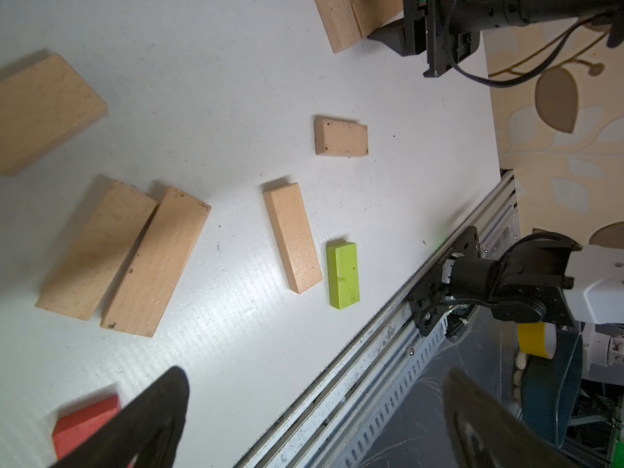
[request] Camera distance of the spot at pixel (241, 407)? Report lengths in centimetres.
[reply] 21.9
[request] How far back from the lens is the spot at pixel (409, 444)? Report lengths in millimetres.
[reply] 358
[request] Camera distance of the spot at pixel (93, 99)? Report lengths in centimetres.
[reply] 14.5
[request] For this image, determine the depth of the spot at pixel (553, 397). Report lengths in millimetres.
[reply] 516
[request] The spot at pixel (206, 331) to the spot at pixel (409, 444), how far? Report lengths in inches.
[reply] 13.2
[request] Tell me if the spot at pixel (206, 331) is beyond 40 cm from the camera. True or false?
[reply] false
